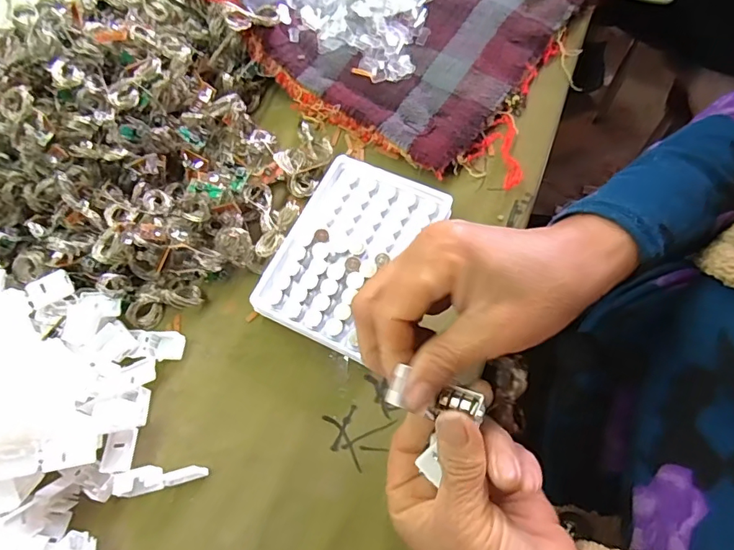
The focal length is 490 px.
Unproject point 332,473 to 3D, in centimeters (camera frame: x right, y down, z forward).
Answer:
(-2.2, 12.4, 30.6)

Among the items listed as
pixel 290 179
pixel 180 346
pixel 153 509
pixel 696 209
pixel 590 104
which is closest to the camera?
pixel 696 209

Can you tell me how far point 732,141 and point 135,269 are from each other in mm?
387

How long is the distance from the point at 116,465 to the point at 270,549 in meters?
0.111

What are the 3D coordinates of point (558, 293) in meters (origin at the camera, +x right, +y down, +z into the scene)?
(0.086, 0.008, 0.221)

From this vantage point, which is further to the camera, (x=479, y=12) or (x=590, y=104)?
(x=590, y=104)

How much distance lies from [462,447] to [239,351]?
18.2cm

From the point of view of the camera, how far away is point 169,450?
12.65 inches

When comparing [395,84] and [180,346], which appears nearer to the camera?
[180,346]

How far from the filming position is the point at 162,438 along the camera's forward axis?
326 millimetres

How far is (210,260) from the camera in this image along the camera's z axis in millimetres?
351

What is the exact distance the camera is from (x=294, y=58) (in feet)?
1.335

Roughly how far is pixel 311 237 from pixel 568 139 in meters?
1.067

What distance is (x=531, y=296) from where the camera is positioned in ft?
0.717

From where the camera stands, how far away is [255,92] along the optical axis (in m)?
0.426

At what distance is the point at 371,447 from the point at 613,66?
1276 mm

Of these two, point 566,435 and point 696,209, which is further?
point 566,435

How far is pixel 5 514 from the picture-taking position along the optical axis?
0.273 meters

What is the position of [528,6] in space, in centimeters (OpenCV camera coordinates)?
(13.4, -22.3, 40.8)

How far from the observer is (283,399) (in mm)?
328

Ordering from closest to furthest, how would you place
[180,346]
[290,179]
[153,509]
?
[153,509] < [180,346] < [290,179]

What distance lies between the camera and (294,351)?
33.9 cm

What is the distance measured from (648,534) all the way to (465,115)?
29.0cm
